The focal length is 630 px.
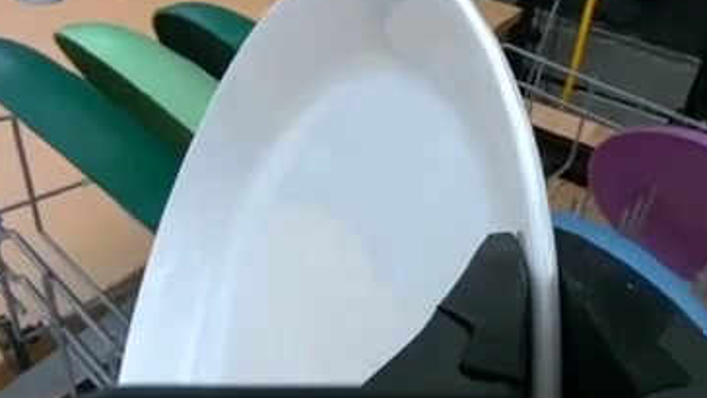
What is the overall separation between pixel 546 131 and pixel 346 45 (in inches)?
27.73

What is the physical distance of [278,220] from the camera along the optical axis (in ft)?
0.72

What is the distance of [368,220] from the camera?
17.9 cm

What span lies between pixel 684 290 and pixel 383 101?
209 millimetres

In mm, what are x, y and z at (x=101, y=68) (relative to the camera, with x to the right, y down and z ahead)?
(-137, -73, 370)

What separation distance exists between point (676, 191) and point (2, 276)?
502mm

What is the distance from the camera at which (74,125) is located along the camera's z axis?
0.33 metres

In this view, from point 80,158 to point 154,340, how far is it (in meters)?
0.13

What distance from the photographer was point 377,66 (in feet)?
0.62

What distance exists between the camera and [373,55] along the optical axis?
0.19 metres

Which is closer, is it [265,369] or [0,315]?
[265,369]

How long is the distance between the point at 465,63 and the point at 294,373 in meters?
0.11

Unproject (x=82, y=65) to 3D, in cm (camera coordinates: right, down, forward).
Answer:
(-15.4, -7.8, 38.8)

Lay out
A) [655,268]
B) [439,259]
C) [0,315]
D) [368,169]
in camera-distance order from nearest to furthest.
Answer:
[439,259] → [368,169] → [655,268] → [0,315]

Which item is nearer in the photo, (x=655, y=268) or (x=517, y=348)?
(x=517, y=348)

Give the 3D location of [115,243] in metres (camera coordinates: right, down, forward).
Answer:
(-0.214, 0.040, 0.625)

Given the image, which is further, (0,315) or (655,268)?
(0,315)

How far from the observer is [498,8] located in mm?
1317

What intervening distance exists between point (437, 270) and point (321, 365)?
51 millimetres

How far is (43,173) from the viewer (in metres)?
0.72

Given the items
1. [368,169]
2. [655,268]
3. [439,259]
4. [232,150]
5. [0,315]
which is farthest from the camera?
[0,315]

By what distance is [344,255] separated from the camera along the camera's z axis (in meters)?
0.19

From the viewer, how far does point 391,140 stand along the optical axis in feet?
0.58
